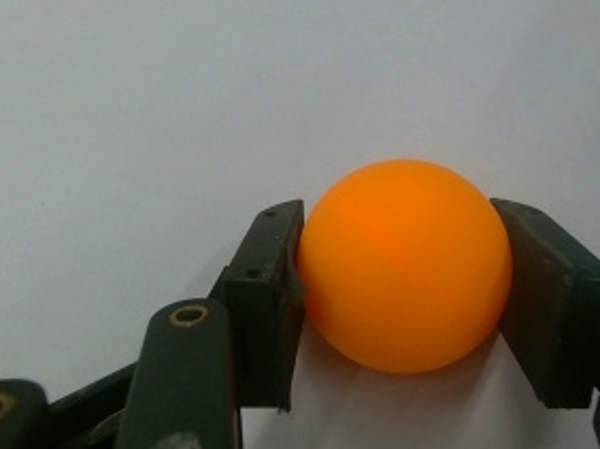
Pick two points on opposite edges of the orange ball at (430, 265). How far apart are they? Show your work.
Real span ~ 4.0 cm
Edge pixels: (298, 265), (511, 265)
Apparent span = 511 - 298 = 213 px
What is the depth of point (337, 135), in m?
0.130
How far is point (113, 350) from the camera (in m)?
0.102
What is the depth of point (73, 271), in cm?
11.2
